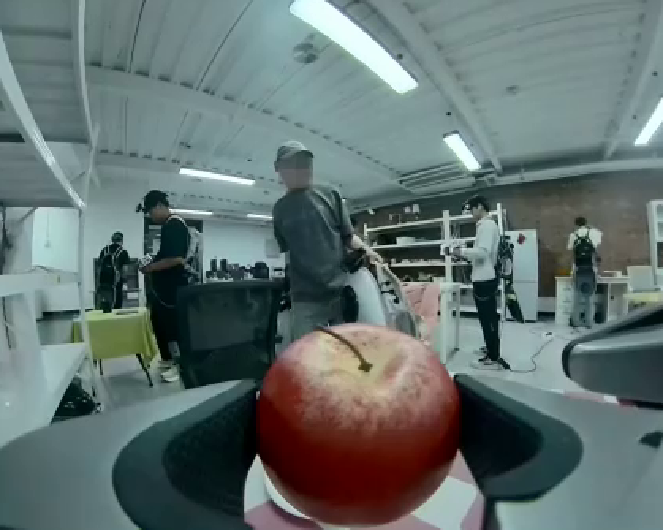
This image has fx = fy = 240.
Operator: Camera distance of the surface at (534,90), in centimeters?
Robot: 169.3cm
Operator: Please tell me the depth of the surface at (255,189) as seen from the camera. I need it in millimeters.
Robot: 4834mm
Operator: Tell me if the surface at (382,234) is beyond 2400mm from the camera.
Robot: Yep
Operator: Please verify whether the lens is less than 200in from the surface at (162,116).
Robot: Yep
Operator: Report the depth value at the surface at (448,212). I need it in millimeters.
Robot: 4078mm
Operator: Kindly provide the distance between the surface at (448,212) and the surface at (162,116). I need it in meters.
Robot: 4.621m
